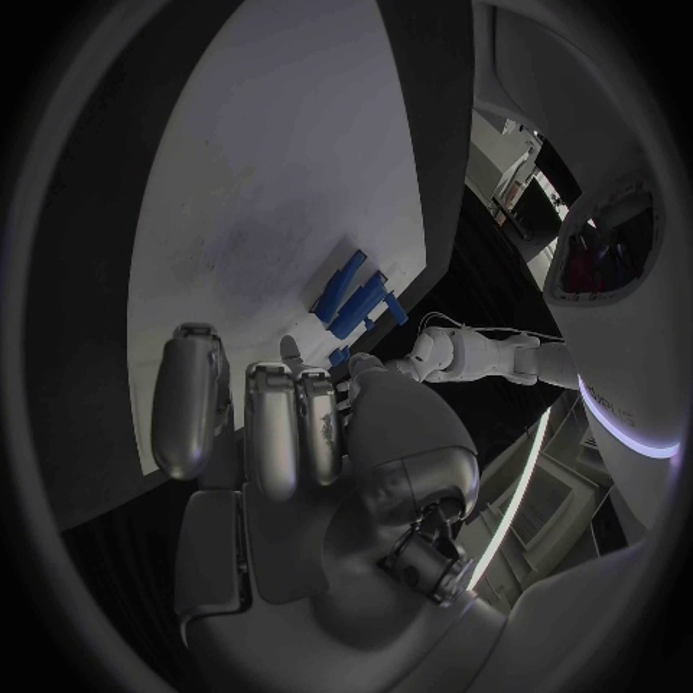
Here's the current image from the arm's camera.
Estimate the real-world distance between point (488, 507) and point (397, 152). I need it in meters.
around 3.521 metres

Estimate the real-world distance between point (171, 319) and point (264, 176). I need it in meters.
around 0.071 metres

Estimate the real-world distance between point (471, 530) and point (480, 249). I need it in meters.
around 3.028 metres

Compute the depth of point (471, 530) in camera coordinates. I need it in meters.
around 1.989 metres

